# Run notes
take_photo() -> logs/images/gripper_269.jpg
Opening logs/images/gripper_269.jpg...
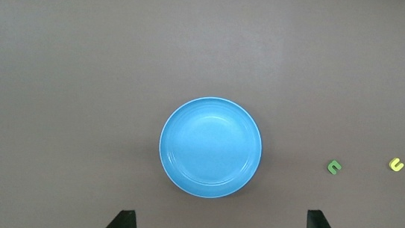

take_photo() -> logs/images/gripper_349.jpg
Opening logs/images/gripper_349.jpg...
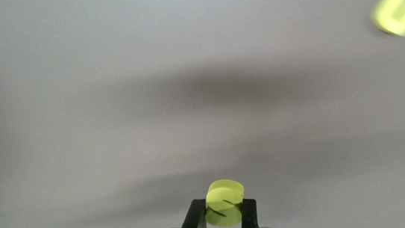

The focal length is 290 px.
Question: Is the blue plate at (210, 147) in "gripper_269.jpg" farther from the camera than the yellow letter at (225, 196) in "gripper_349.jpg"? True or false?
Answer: true

